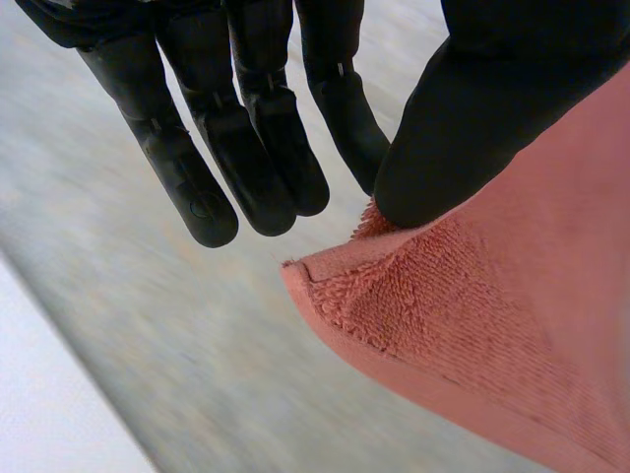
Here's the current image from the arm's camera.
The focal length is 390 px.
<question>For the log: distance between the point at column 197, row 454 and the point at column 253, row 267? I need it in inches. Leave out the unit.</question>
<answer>10.3</answer>
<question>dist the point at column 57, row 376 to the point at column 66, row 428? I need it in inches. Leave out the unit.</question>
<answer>2.8</answer>
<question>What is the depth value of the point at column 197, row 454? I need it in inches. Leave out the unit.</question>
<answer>20.3</answer>
